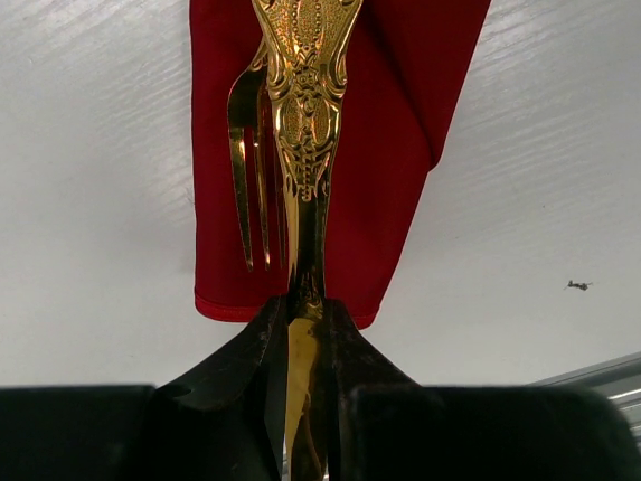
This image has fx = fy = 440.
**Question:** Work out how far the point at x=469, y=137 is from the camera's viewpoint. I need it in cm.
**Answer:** 16.2

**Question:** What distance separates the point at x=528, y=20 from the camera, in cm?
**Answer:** 14.0

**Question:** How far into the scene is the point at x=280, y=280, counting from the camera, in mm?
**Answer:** 166

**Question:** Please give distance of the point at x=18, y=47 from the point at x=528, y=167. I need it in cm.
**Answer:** 18.1

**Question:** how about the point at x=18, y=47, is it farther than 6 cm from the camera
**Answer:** Yes.

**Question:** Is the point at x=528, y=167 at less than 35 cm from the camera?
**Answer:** Yes.

